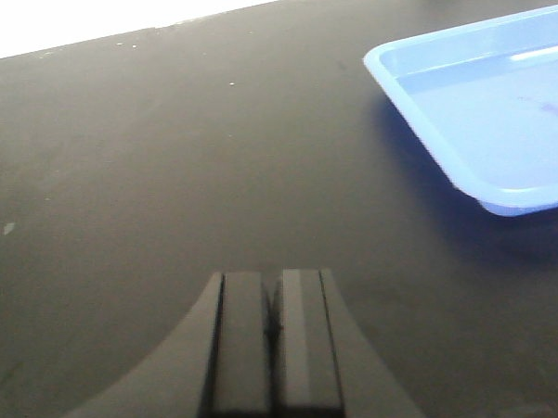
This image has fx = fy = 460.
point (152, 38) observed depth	0.688 metres
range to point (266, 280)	0.283 metres
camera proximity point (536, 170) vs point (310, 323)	Point (310, 323)
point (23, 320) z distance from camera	0.291 metres
